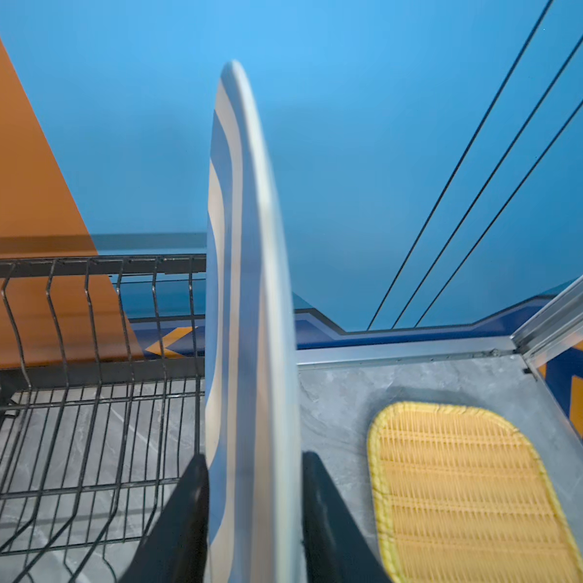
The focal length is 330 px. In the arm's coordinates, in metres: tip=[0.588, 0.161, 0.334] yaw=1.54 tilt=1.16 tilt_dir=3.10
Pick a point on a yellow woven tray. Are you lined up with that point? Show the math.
Yellow woven tray: pixel (465, 489)
Where the gripper would land if lowered straight down: (257, 471)
Error right in the image ~ 0.245 m
Error up in the image ~ 0.053 m, ignoring height (the point only appears below the landing spot because of the viewpoint)
Image right, in the arm's axes = (cos(yaw), sin(yaw)) = (cos(1.54), sin(1.54)) = (0.031, 1.000)
Image up, in the arm's axes = (-sin(yaw), cos(yaw)) = (-1.000, 0.031)
Move = error right * image right + error up * image up = 0.245 * (0.031, 1.000) + 0.053 * (-1.000, 0.031) = (-0.045, 0.247) m
New position = tip + move = (0.588, 0.161) + (-0.045, 0.247) = (0.543, 0.408) m
Length of the move = sqrt((-0.045)**2 + 0.247**2) = 0.251 m
Lined up (within 0.02 m)? 0.251 >= 0.02, so no
